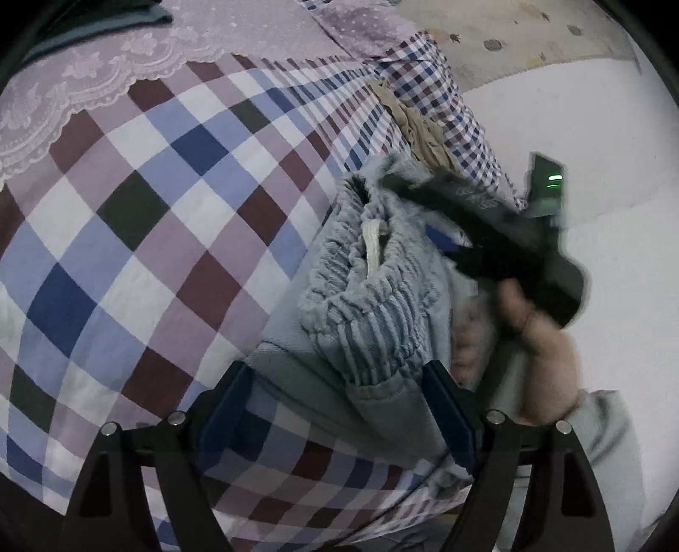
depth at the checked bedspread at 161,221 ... 9.0 cm
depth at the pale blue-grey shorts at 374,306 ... 11.2 cm
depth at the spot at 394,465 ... 19.3 cm
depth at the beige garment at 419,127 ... 53.4 cm
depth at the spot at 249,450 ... 10.7 cm
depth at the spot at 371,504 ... 17.2 cm
